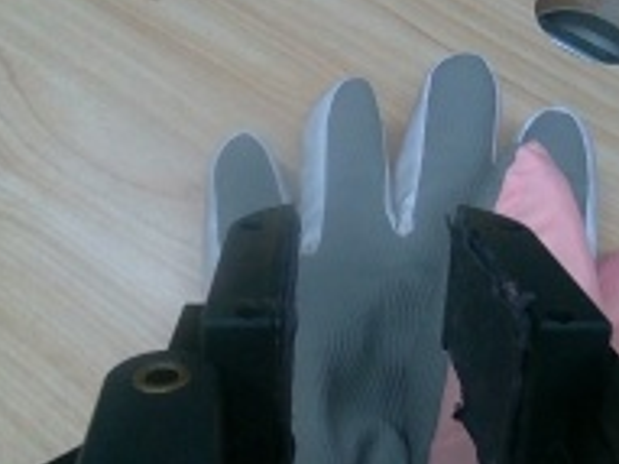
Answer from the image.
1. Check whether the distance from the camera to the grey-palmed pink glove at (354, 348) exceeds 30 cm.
Nope.
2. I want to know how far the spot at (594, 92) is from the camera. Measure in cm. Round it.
26 cm.
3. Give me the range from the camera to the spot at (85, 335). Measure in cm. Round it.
20 cm.
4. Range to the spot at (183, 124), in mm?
240 mm.
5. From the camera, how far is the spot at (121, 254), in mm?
212 mm.
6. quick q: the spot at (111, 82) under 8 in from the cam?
Nope.
